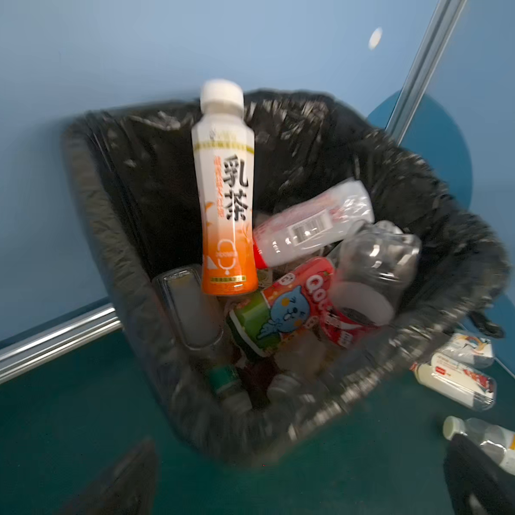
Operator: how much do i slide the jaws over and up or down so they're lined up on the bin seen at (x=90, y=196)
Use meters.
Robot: left: 0.142m and up: 0.046m
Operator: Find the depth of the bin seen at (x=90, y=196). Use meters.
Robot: 0.198m
